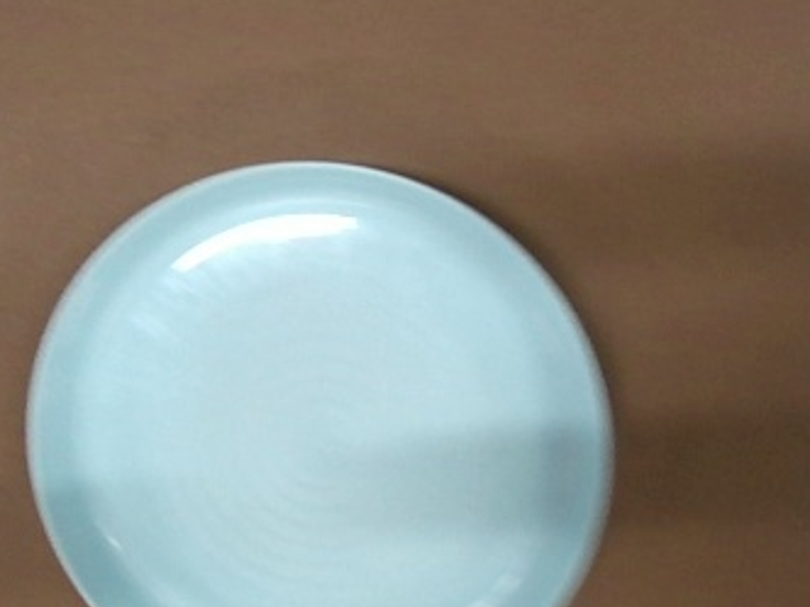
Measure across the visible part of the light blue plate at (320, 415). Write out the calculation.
Real size ≈ 18.4 cm
Edge pixels: (30, 457), (596, 365)
Size in pixels = sqrt((596 - 30)^2 + (457 - 365)^2) = 573 px
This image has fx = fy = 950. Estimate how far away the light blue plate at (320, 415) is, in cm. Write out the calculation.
Distance = focal length * real size / size in pixels = 950 * 18.4 / 573 = 30.5 cm
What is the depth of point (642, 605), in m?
0.323
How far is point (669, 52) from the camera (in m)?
0.286
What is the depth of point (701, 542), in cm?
31.7
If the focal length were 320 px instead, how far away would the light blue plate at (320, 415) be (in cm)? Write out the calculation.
Distance = focal length * real size / size in pixels = 320 * 18.4 / 573 = 10.3 cm
